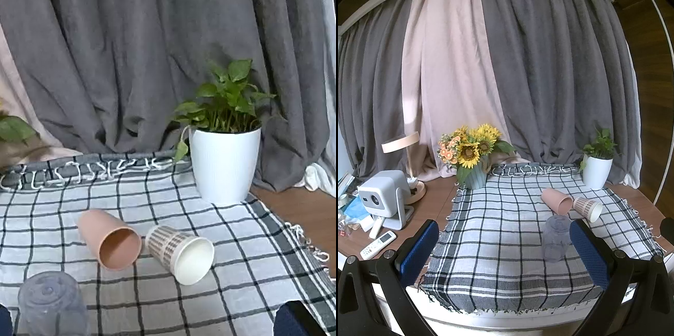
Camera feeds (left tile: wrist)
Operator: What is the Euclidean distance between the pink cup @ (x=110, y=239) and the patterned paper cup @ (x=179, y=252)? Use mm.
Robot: 135 mm
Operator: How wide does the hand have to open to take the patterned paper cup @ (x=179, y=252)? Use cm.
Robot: 6.2 cm
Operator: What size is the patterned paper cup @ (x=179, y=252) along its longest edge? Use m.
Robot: 0.103 m
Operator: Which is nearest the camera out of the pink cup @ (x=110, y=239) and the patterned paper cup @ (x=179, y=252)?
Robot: the patterned paper cup
